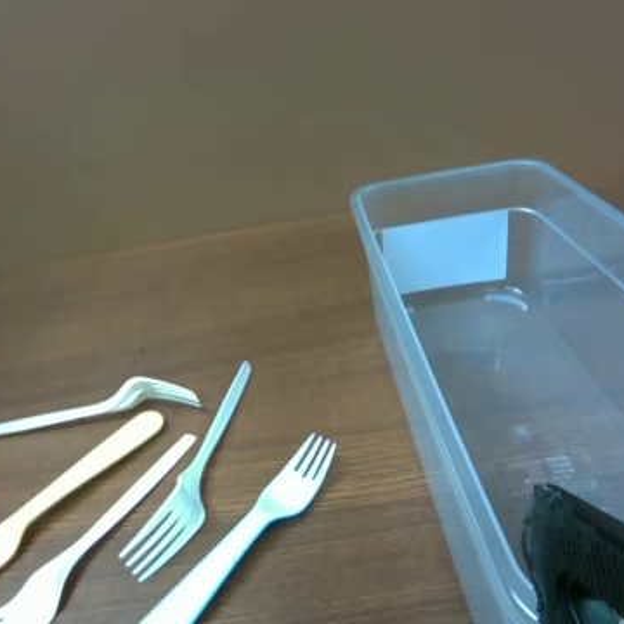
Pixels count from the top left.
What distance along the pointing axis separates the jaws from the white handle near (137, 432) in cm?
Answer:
22.4 centimetres
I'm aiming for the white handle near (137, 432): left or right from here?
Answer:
left
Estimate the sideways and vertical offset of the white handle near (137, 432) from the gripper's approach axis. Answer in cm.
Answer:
left: 7.9 centimetres, down: 15.8 centimetres
